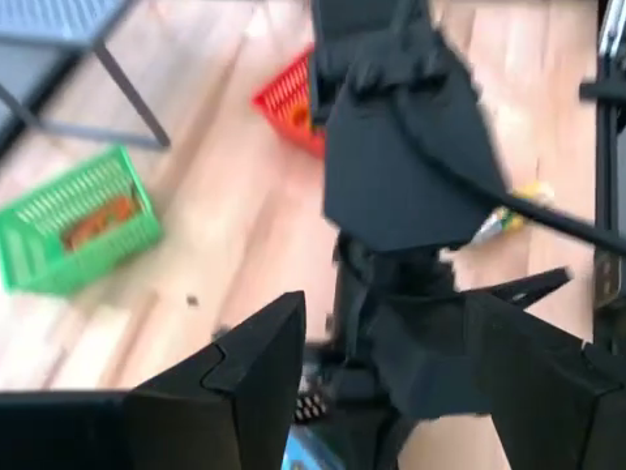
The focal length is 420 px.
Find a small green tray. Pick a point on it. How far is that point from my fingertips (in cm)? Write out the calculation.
Where the fingertips would meet: at (388, 312), depth ≈ 11.0 cm
Small green tray: at (48, 269), depth ≈ 39.6 cm
Ahead = object depth − fingertip depth = 39.6 − 11.0 = 28.6 cm
Right of the fingertips ≈ -29.4 cm
Down from the fingertips ≈ 1.0 cm
Distance = √(ahead² + right² + down²) = √(28.6² + (-29.4)² + 1.0²) = 41.0 cm
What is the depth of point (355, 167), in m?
0.142
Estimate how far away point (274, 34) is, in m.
0.607
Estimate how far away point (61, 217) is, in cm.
47.6
